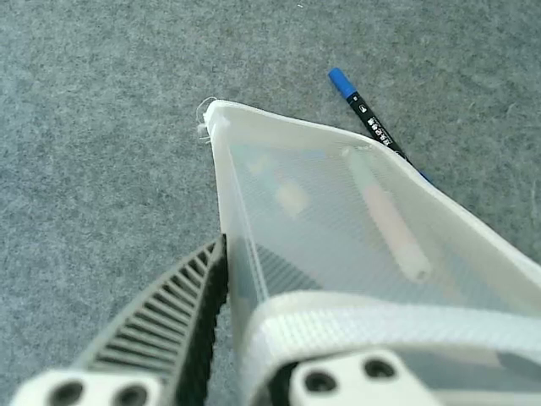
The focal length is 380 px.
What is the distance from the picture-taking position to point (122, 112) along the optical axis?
0.984ft

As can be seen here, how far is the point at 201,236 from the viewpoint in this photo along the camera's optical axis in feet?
0.923

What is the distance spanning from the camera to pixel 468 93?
31.0 centimetres

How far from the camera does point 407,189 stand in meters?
0.266

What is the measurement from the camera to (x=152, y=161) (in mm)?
292

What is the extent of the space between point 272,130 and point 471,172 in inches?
6.17

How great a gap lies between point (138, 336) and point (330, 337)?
46mm

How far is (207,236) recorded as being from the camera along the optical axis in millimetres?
281

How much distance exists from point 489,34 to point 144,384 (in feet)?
1.214

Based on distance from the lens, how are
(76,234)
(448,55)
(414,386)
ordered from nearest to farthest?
(414,386), (76,234), (448,55)

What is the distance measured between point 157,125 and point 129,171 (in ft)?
0.136

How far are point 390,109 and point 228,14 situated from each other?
0.155 metres

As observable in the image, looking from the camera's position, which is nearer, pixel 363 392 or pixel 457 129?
pixel 363 392

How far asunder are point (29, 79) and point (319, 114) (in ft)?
0.763

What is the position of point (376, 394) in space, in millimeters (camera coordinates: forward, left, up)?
(69, -19, -34)

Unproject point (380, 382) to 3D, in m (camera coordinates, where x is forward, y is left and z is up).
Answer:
(0.072, -0.021, -0.034)

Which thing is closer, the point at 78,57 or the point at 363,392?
the point at 363,392

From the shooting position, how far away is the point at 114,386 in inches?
2.85

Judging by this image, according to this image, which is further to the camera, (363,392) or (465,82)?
(465,82)

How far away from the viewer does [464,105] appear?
0.308 m

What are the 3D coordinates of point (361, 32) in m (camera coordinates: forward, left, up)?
(0.319, -0.076, 0.142)

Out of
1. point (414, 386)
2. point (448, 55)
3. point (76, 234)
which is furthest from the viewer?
point (448, 55)

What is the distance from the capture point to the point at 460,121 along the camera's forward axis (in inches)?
11.99
